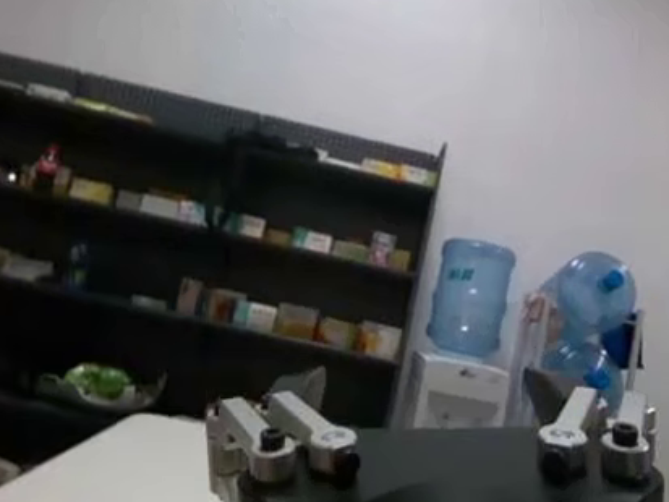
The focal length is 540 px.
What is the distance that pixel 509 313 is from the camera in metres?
2.067

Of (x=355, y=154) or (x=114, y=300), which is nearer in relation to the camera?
(x=114, y=300)

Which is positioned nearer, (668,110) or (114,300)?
(114,300)

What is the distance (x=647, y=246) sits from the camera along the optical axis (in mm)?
2075

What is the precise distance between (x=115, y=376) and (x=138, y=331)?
269 millimetres

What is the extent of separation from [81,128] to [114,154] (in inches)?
5.50

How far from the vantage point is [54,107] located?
199.1 centimetres

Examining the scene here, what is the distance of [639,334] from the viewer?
5.625 feet

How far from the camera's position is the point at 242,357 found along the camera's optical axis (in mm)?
2084

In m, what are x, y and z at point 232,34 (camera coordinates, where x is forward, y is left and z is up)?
(2.250, 0.408, 0.880)

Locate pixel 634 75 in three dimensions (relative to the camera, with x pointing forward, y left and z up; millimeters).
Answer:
(2150, -1285, 756)

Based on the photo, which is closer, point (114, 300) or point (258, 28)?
point (114, 300)

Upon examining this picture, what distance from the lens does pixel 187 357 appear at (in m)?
2.092

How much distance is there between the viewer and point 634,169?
211.0 centimetres

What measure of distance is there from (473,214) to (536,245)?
0.288 meters

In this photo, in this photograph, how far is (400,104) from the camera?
218.6cm

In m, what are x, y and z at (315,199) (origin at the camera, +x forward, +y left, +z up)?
(2.139, 0.070, 0.200)

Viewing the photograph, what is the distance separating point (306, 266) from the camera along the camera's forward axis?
2141 millimetres

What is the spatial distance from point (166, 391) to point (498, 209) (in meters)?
1.464

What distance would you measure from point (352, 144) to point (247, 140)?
456mm

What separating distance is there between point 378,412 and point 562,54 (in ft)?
5.469
